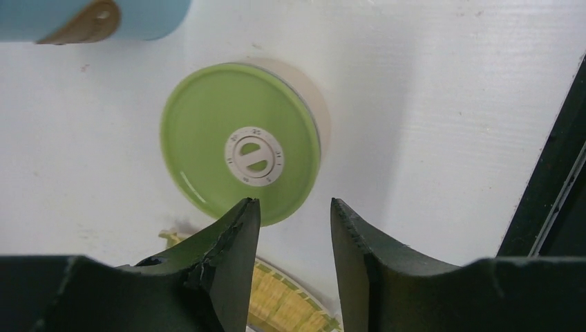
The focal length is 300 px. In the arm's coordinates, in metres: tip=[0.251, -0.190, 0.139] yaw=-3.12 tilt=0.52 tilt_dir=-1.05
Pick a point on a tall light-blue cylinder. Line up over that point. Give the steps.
Tall light-blue cylinder: at (138, 17)
Going straight down, the gripper lands at: (314, 167)
Offset right in the image ≈ -0.133 m
Offset up in the image ≈ 0.090 m
Image right, in the arm's axes = (cos(yaw), sin(yaw)) = (cos(-3.12), sin(-3.12)) = (-1.000, -0.022)
Image up, in the arm's axes = (-sin(yaw), cos(yaw)) = (0.022, -1.000)
Move = offset right * image right + offset up * image up = -0.133 * (-1.000, -0.022) + 0.090 * (0.022, -1.000) = (0.135, -0.087) m
Goal = tip + move = (0.251, -0.190) + (0.135, -0.087) = (0.386, -0.277) m
Length of the move = sqrt(0.135^2 + (-0.087)^2) = 0.161 m
Lined up to begin with (within 0.02 m)? 0.161 >= 0.02, so no
